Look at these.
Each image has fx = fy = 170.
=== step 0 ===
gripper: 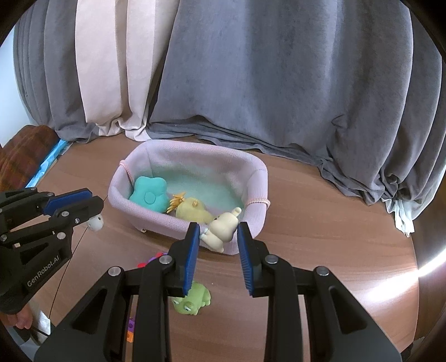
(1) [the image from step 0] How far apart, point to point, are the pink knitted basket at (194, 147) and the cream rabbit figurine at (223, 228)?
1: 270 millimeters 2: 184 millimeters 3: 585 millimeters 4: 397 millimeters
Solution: 2
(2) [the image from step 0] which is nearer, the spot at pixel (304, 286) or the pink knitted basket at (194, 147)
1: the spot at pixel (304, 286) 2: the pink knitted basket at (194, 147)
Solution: 1
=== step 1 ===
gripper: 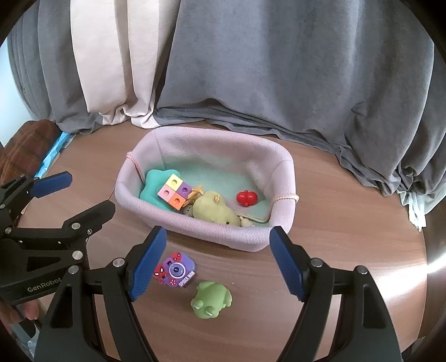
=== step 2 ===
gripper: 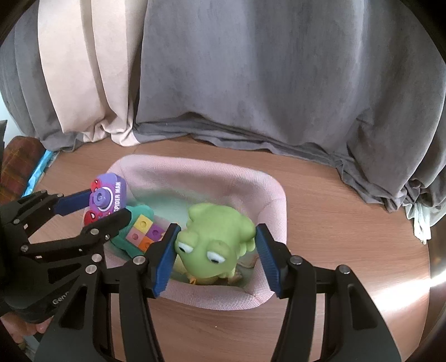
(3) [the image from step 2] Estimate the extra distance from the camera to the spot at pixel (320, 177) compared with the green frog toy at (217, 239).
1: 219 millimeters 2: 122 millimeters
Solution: 1
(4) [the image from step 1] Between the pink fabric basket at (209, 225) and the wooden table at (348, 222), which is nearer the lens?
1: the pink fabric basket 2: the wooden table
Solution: 1
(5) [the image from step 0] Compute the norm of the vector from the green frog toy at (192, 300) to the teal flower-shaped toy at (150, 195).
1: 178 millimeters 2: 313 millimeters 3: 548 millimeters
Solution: 1
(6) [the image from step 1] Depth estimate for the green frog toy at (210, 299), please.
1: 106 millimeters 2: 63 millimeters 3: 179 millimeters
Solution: 3
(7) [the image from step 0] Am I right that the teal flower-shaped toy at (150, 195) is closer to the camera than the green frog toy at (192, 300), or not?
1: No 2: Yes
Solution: 1
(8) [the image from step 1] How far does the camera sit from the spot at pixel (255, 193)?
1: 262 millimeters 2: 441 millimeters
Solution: 1
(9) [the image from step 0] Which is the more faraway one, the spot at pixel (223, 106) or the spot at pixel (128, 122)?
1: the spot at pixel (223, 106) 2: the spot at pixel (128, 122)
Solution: 2
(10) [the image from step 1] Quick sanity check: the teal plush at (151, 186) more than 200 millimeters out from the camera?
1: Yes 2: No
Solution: 1
